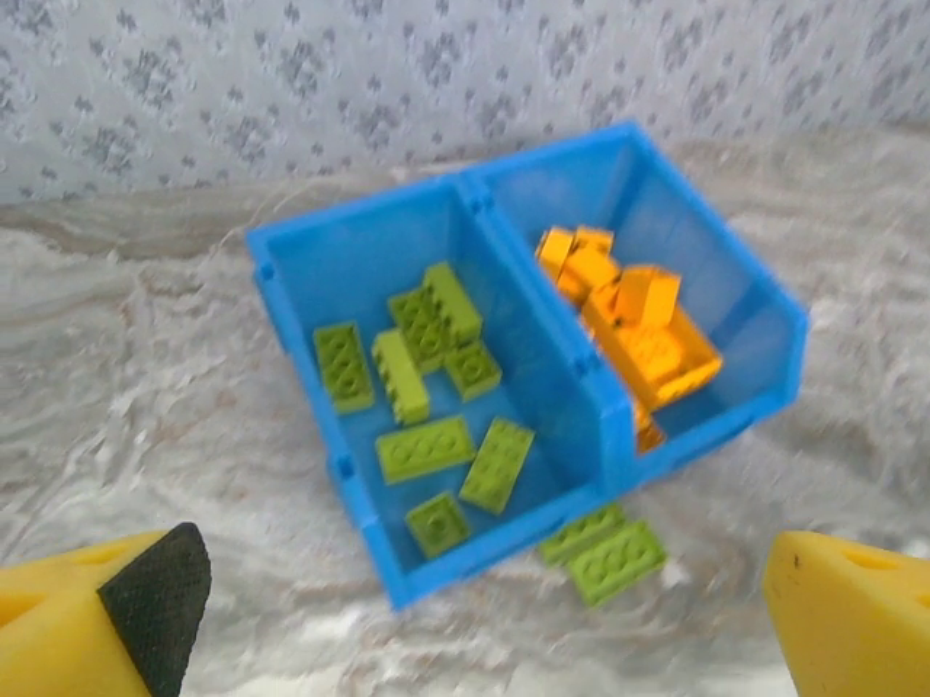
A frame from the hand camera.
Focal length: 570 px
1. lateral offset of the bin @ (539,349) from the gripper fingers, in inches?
1.5 to the right
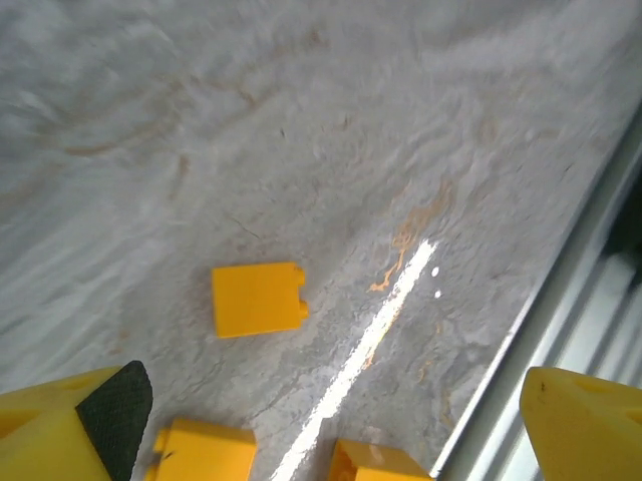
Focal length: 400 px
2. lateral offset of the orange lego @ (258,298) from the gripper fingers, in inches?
1.3 to the left
